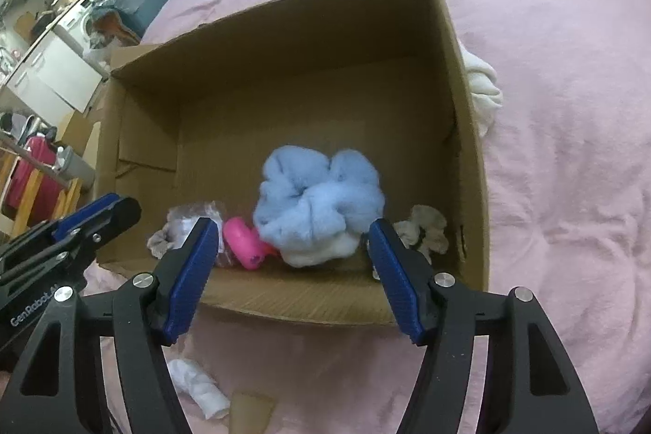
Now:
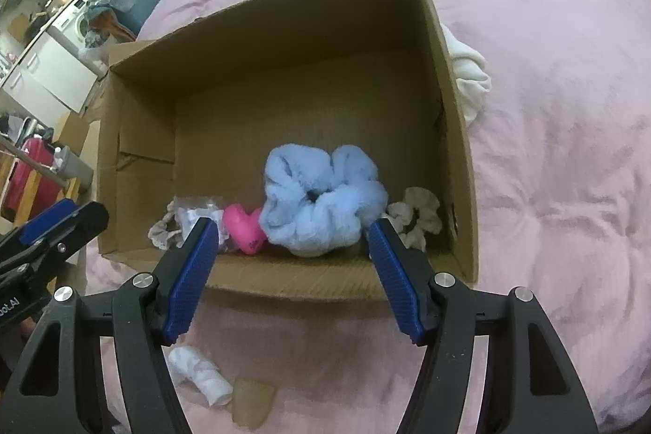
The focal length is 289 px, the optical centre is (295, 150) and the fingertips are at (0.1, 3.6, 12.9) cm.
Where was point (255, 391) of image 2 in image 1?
[253, 405]
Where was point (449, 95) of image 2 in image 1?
[463, 110]
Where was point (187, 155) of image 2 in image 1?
[190, 163]
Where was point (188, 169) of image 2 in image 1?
[190, 177]
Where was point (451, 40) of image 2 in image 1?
[464, 52]
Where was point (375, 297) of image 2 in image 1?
[381, 322]
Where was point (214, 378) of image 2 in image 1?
[211, 391]
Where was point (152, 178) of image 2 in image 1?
[153, 185]
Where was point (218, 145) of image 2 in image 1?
[220, 153]
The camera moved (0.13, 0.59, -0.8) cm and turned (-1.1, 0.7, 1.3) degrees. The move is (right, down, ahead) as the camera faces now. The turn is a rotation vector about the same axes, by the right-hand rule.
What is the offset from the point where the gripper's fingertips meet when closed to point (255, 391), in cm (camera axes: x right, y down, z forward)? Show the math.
Match in image 1: (253, 405)
Lens distortion: too large to triangulate
Depth by eye ≈ 17.0 cm
Right of the camera ≈ -3.2 cm
Down from the camera ≈ 19.3 cm
From the fingertips = (right, down, depth) − fingertips = (-3.2, 19.3, 17.0) − (0.1, 3.6, 12.9) = (-3.3, 15.7, 4.1) cm
Would the fingertips close on that exact spot? no
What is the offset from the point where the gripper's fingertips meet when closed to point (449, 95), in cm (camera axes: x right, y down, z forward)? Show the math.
Match in image 1: (463, 110)
Lens distortion: too large to triangulate
Depth by eye ≈ 13.0 cm
Right of the camera ≈ 7.8 cm
Down from the camera ≈ -2.8 cm
From the fingertips = (right, down, depth) − fingertips = (7.8, -2.8, 13.0) − (0.1, 3.6, 12.9) = (7.7, -6.4, 0.1) cm
Would the fingertips close on that exact spot? no
